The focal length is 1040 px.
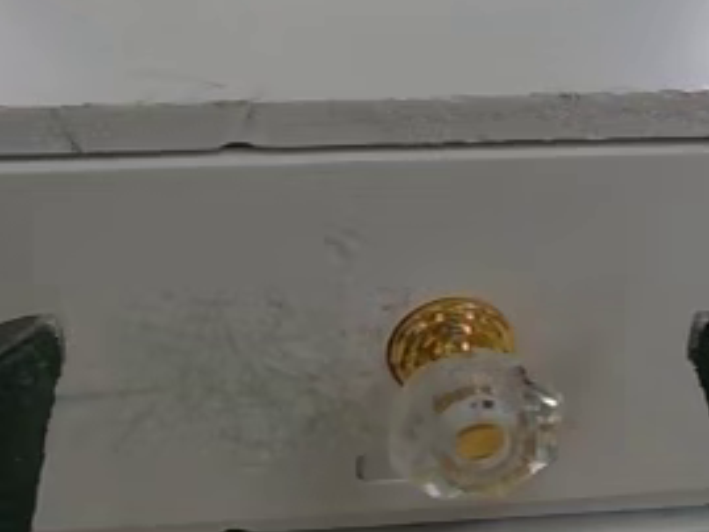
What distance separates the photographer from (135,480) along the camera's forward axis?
4.70 inches

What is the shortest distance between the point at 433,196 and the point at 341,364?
22 mm

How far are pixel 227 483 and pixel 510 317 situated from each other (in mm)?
38

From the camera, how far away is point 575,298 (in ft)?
0.38

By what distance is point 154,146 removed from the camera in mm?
104

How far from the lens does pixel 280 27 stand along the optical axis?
0.12m

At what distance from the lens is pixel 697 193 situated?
0.369 feet

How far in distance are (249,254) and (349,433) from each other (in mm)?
26

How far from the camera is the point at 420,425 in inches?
4.50

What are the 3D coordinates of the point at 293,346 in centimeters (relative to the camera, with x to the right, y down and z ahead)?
(-0.7, 0.9, 11.4)

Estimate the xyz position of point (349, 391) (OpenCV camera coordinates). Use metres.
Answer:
(-0.001, 0.014, 0.118)

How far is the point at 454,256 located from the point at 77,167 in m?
0.04

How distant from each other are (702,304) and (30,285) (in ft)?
0.24

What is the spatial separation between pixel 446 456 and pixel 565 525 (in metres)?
0.03

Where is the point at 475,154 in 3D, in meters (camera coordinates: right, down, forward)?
(0.012, -0.012, 0.108)

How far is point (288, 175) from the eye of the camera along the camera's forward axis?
0.343 feet

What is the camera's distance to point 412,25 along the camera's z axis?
4.97 inches

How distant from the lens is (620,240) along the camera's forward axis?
0.11 m
